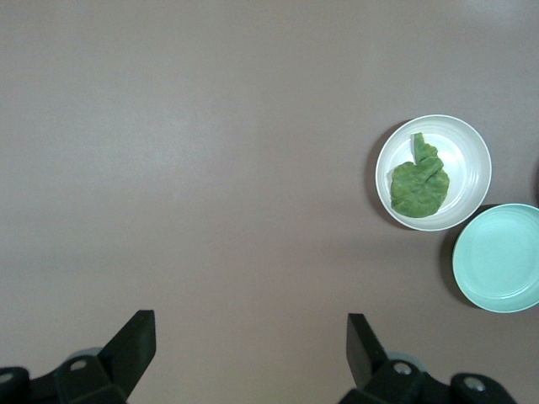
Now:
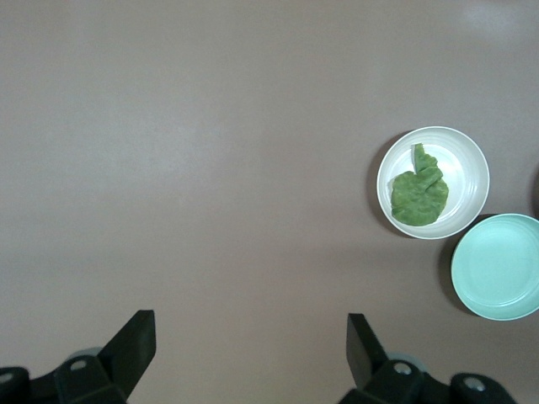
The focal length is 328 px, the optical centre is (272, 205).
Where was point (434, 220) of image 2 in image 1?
[435, 212]
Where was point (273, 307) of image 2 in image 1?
[271, 302]
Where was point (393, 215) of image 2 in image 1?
[393, 206]
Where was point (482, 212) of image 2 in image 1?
[483, 202]
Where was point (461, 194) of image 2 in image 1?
[462, 185]
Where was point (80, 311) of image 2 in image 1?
[76, 309]
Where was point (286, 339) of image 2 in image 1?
[285, 334]
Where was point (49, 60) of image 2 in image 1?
[37, 52]
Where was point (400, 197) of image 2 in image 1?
[399, 188]
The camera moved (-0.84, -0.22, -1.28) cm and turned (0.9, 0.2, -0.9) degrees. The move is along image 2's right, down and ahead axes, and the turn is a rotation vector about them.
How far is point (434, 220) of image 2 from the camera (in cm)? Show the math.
Same point in image 1: (435, 212)
Lens distortion: small
With the camera's turn undone = (435, 212) rotated by (-0.9, -0.2, 0.9) degrees = (433, 220)
Shift in x = 433 - 434 = -1 px, too small to triangulate
Depth by eye ≈ 58.8 cm
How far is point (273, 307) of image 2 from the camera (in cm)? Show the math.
Same point in image 1: (271, 302)
Lens distortion: small
With the camera's turn undone = (271, 302) rotated by (-0.9, -0.2, 0.9) degrees = (268, 308)
Shift in x = 268 - 273 = -5 px, too small to triangulate
Depth by eye ≈ 61.3 cm
